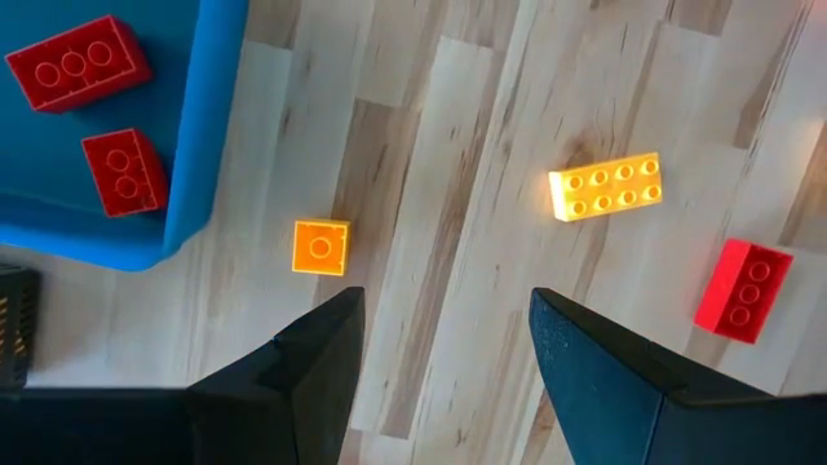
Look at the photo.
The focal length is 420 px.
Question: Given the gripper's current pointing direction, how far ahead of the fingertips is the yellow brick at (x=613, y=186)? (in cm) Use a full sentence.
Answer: Only counting the approach direction, the yellow brick at (x=613, y=186) is forward of the fingertip plane by 16 cm.

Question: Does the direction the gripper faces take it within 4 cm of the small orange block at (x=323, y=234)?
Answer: No

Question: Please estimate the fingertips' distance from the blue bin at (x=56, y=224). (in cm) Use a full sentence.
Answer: Measured from the fingertips, the blue bin at (x=56, y=224) is 26 cm away.

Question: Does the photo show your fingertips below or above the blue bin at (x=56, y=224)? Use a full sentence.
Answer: The fingertips appear below the blue bin at (x=56, y=224) in the photo.

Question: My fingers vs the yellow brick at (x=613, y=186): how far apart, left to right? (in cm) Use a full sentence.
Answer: Seen from the wrist camera, the yellow brick at (x=613, y=186) is offset from the fingertips by 11 cm right.

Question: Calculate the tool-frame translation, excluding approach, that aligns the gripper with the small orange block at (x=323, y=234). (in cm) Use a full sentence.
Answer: To center the small orange block at (x=323, y=234) on the tool axis, the gripper moves 7 cm left and 3 cm down.

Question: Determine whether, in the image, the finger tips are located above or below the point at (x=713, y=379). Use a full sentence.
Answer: In the image, the finger tips are above the point at (x=713, y=379).

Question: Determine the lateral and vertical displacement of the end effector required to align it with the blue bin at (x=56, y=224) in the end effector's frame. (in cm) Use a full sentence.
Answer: The sideways and vertical offset from the gripper's axis to the blue bin at (x=56, y=224) is 22 cm left and 2 cm down.

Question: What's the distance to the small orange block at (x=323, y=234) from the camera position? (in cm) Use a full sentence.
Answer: The small orange block at (x=323, y=234) lies at roughly 26 cm from the camera.

